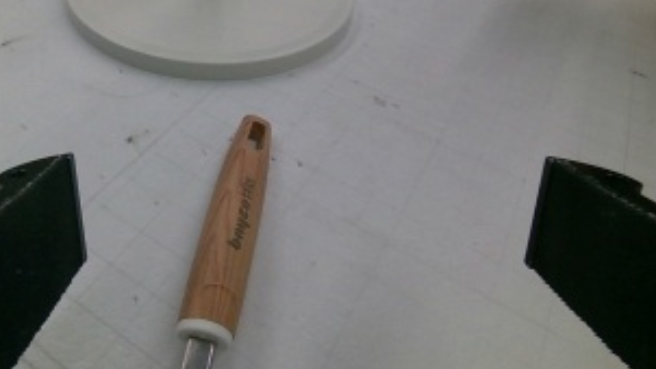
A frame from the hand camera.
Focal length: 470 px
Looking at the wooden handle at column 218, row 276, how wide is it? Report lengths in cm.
2.2 centimeters
